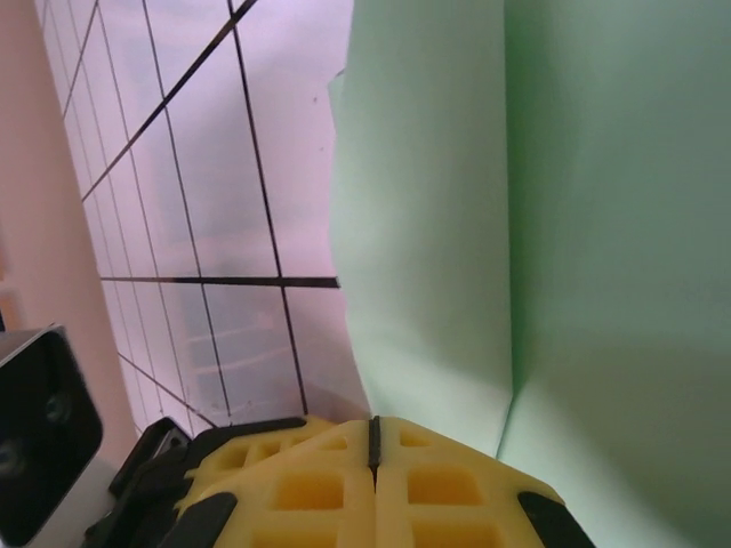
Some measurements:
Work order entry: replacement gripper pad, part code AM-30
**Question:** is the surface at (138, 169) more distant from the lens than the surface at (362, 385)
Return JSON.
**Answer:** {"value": true}

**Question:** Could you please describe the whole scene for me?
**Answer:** A pale green, paper-like sheet with a fold or overlapping edge fills the right side of the view. To its left is a pale surface marked with a grid of dark lines, with a pinkish area beyond it. Yellow gripper fingers with black parts reach in from the bottom, and a dark, glossy object with a light-coloured edge is at the lower left.

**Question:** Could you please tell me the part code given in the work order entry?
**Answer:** The part code is AM-30.

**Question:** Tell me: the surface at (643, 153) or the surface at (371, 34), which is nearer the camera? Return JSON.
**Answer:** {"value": "surface at (643, 153)"}

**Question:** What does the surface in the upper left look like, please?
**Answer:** Pale, tile-like, with dark grid lines.

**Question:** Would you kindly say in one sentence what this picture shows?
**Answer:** The picture shows yellow gripper fingers close to a pale green, paper-like sheet, beside a pale surface with dark grid lines.

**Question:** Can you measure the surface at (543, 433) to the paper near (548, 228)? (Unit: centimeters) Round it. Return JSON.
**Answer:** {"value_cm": 4}

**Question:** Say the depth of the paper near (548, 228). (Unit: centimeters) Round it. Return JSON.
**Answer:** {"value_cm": 9}

